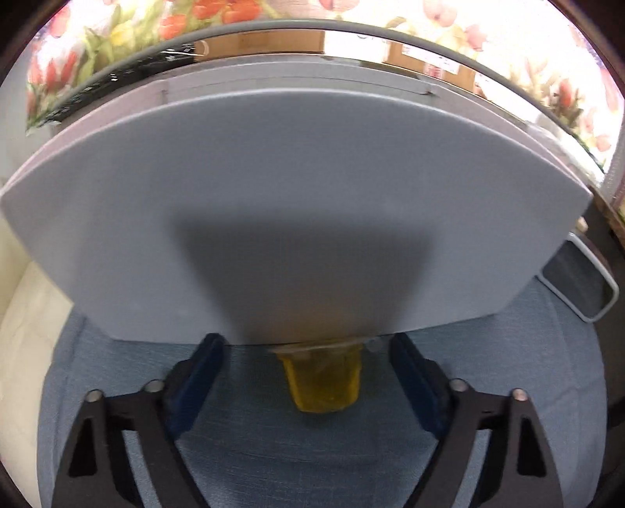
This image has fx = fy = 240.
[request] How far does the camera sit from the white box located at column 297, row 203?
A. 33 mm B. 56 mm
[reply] B.
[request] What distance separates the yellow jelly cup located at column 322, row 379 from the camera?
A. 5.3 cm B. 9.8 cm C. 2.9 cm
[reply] B.
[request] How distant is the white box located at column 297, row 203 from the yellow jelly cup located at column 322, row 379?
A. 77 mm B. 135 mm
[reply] A.
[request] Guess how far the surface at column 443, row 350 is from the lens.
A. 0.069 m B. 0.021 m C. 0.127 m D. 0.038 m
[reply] C.
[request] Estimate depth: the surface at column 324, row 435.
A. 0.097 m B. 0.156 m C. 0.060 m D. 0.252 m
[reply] A.
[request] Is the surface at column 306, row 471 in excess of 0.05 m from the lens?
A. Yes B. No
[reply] A.
